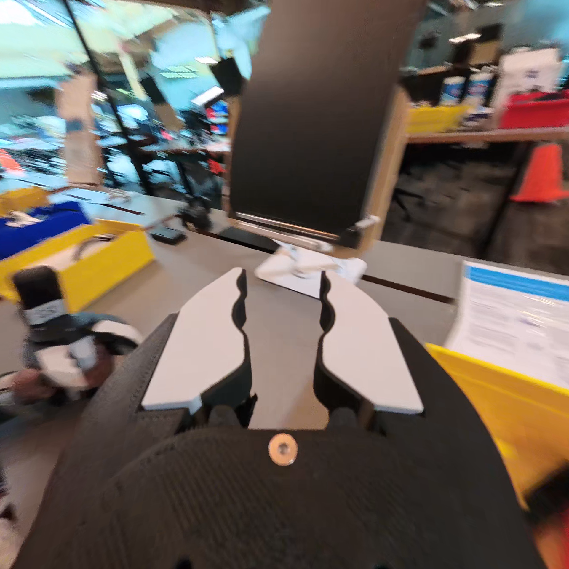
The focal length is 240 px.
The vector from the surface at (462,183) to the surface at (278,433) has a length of 140 in.
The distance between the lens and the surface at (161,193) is 142 in.
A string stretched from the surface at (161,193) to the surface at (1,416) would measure 154 in.
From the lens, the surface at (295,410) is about 13 in away.
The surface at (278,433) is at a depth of 2 in.
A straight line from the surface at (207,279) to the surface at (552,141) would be 120 in long.
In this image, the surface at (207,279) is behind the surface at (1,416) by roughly 10 in.
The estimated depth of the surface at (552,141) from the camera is 78 in.
